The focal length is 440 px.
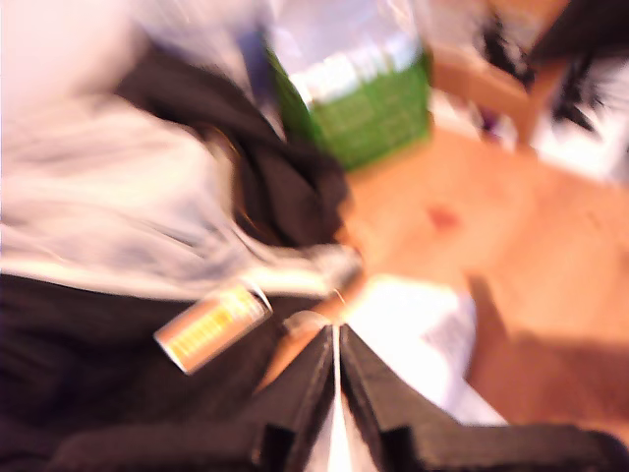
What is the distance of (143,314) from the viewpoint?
389 mm

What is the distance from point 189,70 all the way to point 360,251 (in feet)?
0.972

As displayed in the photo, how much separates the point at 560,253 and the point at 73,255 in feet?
1.552

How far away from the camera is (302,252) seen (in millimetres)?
471

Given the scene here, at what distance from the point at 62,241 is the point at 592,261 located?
1.663 ft

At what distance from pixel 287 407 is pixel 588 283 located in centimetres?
45.4

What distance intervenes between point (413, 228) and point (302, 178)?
0.151 meters

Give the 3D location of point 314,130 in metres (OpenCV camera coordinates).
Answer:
(-0.008, -0.123, 0.494)

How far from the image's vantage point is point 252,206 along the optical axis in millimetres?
457

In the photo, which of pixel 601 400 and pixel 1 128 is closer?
pixel 601 400

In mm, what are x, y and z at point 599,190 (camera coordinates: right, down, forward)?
(337, -62, 543)

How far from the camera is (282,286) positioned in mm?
467

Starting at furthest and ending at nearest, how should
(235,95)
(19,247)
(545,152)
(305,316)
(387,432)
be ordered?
(545,152)
(235,95)
(305,316)
(19,247)
(387,432)

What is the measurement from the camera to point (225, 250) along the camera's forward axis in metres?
0.440

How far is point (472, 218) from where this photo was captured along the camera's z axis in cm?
53.4

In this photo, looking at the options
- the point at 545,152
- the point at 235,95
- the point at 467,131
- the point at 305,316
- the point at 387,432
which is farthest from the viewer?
the point at 467,131

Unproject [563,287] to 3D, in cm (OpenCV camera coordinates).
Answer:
(24.2, 4.6, 44.7)

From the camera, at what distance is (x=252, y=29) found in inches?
20.19

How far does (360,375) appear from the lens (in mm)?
98

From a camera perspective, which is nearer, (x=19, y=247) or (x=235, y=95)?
(x=19, y=247)

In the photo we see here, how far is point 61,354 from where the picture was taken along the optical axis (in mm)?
342

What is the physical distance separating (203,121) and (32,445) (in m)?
0.329
